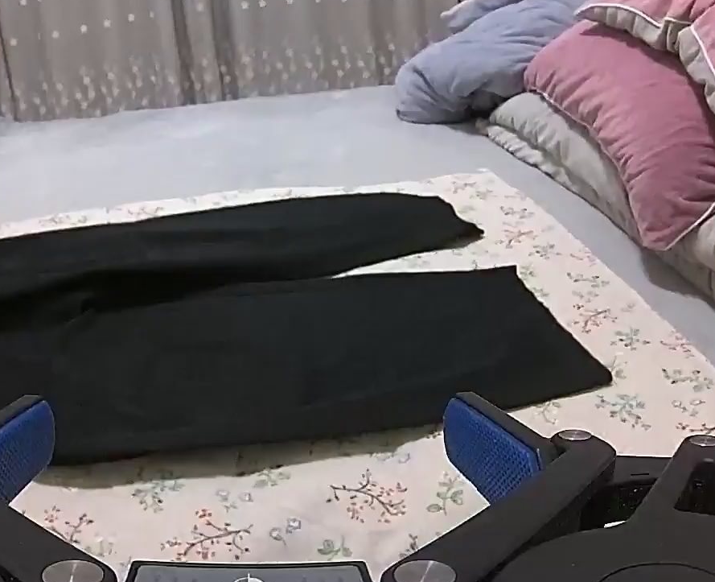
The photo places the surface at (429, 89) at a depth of 1.27 m.
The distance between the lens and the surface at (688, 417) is 0.45 m.
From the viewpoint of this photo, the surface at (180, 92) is 2.54 m away.
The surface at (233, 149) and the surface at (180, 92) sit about 1.61 m from each other.
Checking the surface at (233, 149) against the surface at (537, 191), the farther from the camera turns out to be the surface at (233, 149).
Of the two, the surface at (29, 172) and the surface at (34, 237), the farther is the surface at (29, 172).
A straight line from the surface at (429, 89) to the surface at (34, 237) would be 0.89 m long.
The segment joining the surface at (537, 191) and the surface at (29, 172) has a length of 0.97 m.
